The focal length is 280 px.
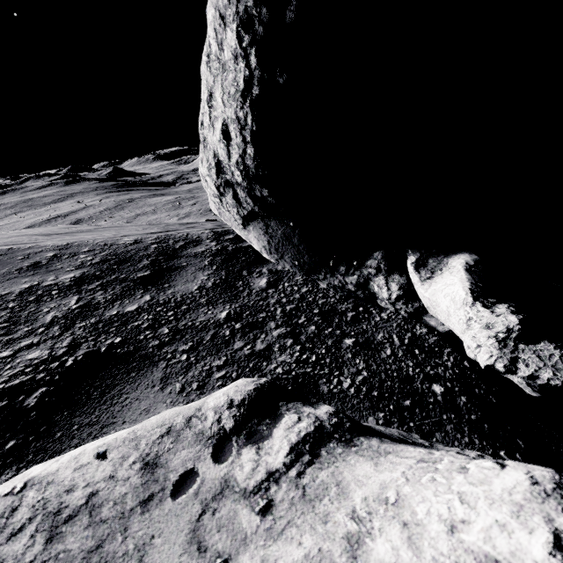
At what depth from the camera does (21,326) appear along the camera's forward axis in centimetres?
195

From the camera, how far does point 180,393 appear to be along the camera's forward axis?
1387mm

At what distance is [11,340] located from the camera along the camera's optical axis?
1.81 meters

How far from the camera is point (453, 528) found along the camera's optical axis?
0.45 m

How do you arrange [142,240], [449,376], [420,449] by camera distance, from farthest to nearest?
[142,240] → [449,376] → [420,449]

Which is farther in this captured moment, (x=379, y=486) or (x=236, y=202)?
(x=236, y=202)

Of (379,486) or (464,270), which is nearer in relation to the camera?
(379,486)

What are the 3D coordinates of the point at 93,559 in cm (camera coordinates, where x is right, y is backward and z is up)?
(-40, -60, -60)

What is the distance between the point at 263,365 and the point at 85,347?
1116 mm

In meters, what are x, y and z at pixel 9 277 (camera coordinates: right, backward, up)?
(-2.61, -2.70, 0.04)

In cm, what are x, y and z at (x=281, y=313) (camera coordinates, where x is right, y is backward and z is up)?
(0, -203, -23)

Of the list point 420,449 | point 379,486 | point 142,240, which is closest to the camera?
point 379,486

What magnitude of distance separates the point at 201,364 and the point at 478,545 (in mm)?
1368

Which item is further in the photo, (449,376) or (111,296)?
(111,296)

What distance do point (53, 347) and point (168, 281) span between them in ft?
3.30

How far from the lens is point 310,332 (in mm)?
1817

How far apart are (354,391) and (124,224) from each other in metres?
9.46

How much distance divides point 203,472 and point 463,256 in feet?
4.99

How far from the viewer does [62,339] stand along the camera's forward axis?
1813mm

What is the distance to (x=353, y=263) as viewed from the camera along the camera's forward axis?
1920 millimetres

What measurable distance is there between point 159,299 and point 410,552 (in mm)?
2175

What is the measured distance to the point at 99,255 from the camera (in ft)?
10.5

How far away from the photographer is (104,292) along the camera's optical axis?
239 centimetres
